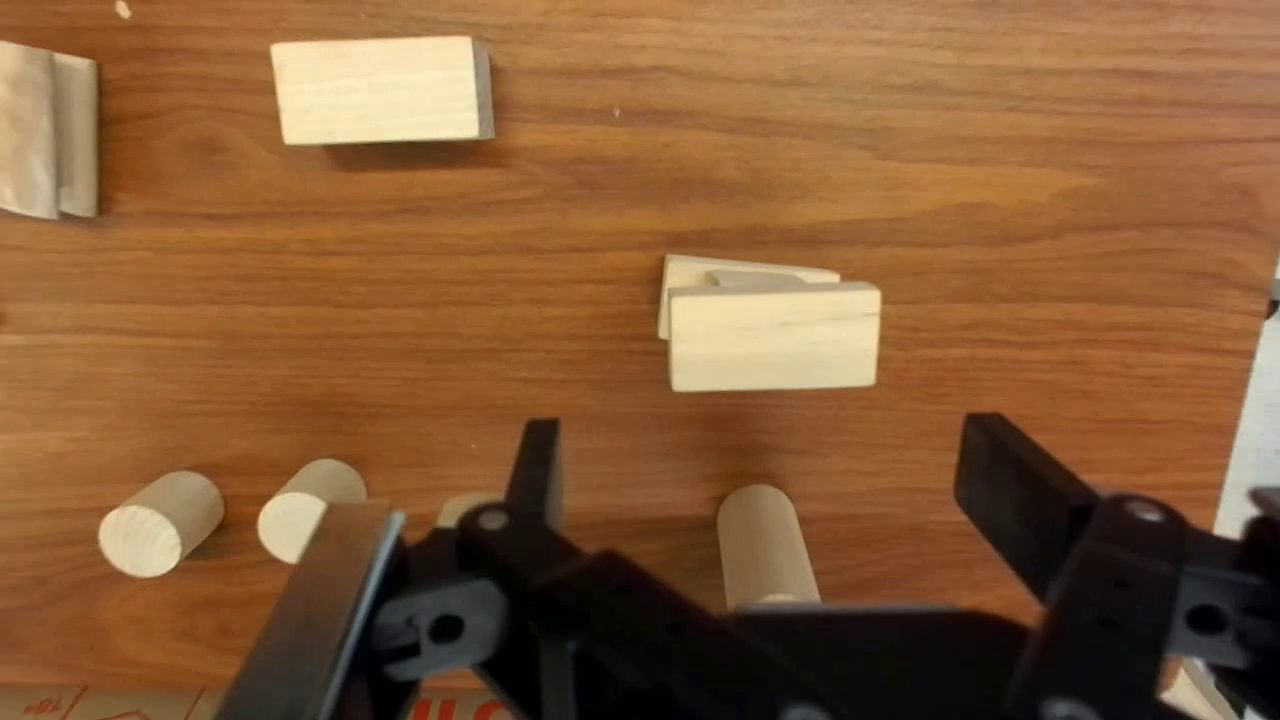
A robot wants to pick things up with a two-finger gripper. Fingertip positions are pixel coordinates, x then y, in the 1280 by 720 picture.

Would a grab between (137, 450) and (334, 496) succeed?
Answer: No

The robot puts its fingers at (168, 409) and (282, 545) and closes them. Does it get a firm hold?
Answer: No

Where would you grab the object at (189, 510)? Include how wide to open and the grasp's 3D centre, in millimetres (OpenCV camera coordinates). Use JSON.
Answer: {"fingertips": [[131, 462], [226, 559]], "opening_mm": 51, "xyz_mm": [-177, 58, 282]}

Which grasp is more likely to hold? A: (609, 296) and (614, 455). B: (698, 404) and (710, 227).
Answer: B

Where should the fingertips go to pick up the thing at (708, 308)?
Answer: [[755, 395], [758, 235]]

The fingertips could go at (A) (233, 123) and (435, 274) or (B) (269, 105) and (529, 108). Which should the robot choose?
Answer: B

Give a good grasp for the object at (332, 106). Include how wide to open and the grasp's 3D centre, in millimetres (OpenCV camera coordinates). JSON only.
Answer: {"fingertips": [[390, 15], [406, 176]], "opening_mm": 50, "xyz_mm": [-81, -88, 244]}

